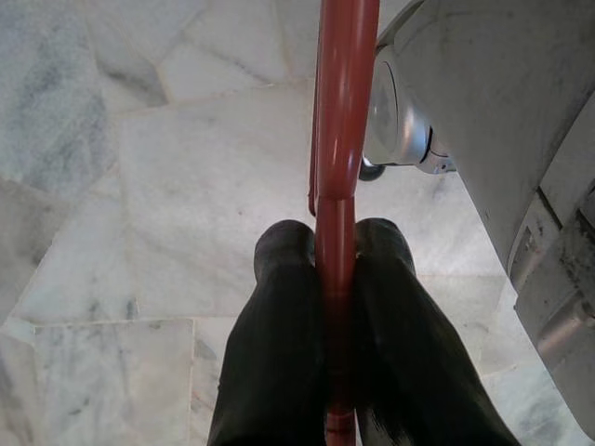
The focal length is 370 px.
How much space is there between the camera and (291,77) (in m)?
0.567

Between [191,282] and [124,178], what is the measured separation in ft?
0.707

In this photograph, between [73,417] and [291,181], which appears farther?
[73,417]

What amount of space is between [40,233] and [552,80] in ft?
2.564

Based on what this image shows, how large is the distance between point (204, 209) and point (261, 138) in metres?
0.158

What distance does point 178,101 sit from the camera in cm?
58.9

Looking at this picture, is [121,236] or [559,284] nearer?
[559,284]

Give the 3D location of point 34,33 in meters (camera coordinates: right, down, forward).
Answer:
(-0.403, -0.291, 0.563)

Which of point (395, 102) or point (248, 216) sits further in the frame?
point (248, 216)

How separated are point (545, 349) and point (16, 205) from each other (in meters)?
0.791

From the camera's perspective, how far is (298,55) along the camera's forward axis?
0.554 metres

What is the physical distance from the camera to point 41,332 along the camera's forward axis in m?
0.740

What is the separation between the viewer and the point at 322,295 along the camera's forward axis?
0.070 metres

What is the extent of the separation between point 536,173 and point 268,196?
1.753 feet

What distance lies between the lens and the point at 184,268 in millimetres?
681

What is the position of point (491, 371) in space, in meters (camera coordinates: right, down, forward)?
(0.371, 0.283, 0.728)

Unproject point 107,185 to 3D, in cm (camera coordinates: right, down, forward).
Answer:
(-32.9, -6.9, 63.6)

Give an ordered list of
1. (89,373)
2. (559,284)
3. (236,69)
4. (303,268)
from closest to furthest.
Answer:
(303,268)
(559,284)
(236,69)
(89,373)

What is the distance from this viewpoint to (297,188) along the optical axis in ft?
2.044

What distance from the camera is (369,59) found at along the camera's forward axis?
6.5 cm

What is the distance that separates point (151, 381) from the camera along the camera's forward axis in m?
0.764

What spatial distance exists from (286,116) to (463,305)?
1.485 ft

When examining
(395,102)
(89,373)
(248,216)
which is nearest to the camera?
(395,102)
